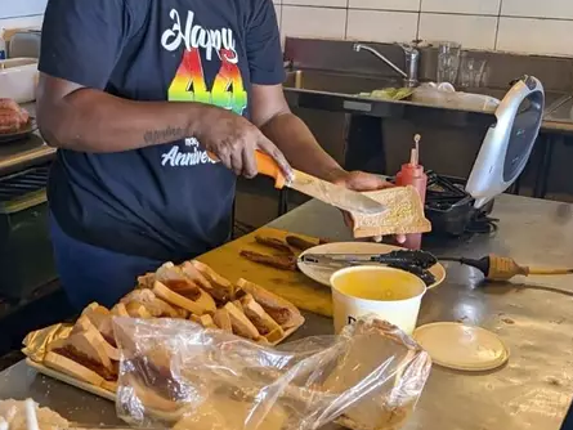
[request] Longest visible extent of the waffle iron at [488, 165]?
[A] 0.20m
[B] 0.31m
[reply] [B]
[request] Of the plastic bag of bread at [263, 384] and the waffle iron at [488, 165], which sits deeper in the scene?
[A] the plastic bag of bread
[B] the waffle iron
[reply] [B]
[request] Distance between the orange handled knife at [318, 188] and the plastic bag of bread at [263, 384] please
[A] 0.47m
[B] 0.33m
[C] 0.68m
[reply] [A]
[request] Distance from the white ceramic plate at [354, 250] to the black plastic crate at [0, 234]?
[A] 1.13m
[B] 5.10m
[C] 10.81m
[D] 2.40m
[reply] [A]
